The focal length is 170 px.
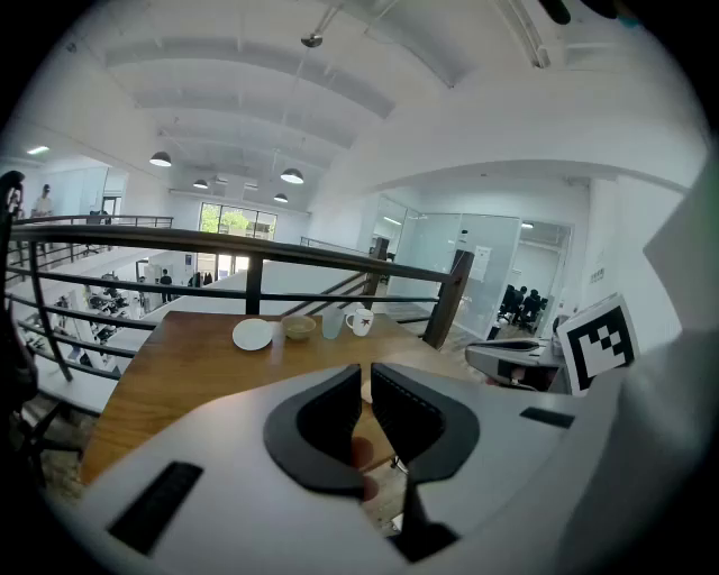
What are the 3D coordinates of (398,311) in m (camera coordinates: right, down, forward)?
(0.754, 0.526, 3.458)

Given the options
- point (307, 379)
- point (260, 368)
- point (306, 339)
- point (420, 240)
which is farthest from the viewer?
point (420, 240)

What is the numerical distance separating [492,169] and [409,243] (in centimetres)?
321.7

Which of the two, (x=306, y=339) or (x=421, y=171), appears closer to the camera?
(x=306, y=339)

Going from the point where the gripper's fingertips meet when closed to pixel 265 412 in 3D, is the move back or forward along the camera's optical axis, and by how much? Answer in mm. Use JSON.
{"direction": "back", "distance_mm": 56}

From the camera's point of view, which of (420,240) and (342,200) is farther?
(420,240)

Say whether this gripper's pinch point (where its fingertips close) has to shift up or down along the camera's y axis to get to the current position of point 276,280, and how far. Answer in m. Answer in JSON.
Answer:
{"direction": "up", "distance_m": 0.125}

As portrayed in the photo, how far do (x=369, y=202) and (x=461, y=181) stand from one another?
1986 millimetres

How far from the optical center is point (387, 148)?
2.237 meters

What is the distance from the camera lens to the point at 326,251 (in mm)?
743

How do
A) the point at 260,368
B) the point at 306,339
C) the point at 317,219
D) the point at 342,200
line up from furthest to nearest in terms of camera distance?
1. the point at 317,219
2. the point at 342,200
3. the point at 306,339
4. the point at 260,368

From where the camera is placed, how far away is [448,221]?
364.4 centimetres

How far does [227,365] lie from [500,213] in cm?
434.9

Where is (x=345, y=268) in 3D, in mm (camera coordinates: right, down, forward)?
(-81, -86, 828)

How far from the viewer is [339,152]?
10.531ft

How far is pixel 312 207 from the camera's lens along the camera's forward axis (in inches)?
187.38

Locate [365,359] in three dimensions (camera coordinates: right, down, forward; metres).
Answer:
(0.012, 0.239, 0.524)

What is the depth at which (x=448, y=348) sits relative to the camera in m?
2.408

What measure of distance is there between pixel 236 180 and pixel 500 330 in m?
7.834

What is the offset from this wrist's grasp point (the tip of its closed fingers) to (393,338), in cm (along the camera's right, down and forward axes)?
(12.9, 17.2, 59.8)

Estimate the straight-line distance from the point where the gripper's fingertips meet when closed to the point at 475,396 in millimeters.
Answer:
66

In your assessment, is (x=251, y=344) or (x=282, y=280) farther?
(x=282, y=280)

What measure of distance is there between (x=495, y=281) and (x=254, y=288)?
387.7cm

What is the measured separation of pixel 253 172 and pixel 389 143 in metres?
3.723

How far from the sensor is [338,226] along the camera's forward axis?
3.923 m

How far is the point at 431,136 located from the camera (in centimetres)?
159.1

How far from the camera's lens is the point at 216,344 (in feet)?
1.263
